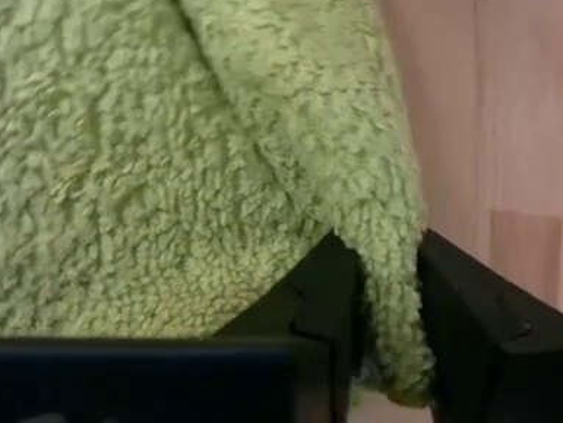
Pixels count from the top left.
Prompt: how far is the green towel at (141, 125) away from the gripper tips
Give it in inches. No need to be exact. Answer in a sentence.
Response: The gap from the gripper tips to the green towel is around 2 inches.

